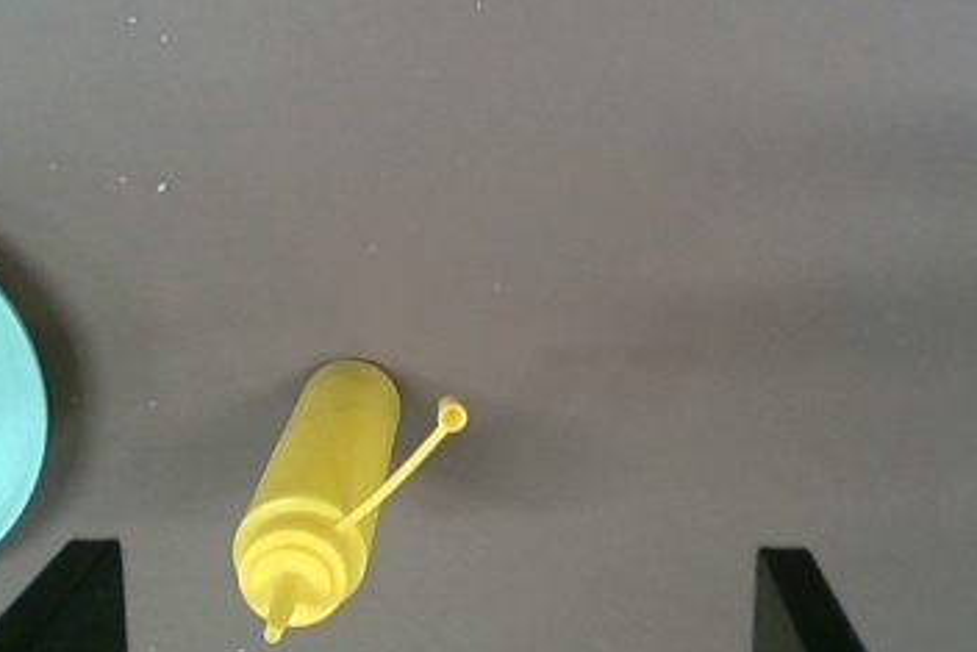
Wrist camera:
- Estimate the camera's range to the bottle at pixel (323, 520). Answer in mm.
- 382 mm
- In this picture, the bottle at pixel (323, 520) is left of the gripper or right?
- left
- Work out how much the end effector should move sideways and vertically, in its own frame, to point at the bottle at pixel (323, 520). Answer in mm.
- left: 57 mm / down: 88 mm
